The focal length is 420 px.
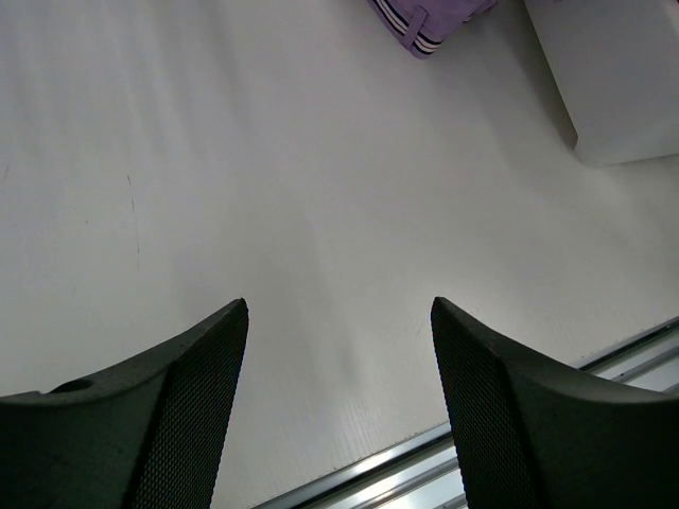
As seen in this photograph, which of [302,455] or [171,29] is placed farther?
[171,29]

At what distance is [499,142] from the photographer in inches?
17.42

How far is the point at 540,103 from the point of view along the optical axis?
0.46 meters

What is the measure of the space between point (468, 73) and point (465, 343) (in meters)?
0.43

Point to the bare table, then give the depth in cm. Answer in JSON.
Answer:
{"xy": [318, 192], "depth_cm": 41.4}

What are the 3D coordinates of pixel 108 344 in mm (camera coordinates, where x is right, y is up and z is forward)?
(-209, -77, 367)

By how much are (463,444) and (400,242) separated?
300mm

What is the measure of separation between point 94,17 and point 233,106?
7.39 inches

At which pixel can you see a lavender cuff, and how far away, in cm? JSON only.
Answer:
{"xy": [425, 21], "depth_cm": 42.2}

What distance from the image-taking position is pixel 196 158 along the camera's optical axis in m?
0.41

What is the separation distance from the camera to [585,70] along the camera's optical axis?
39.6 centimetres

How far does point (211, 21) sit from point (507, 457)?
0.51 metres

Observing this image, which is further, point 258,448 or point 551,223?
point 551,223

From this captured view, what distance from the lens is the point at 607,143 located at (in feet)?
1.32

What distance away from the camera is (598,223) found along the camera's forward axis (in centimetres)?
42.8

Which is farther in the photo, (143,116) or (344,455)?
(143,116)

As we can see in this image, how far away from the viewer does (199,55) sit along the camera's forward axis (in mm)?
443

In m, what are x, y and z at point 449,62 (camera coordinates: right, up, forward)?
(0.119, 0.220, 0.463)

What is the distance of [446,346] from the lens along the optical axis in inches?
5.22
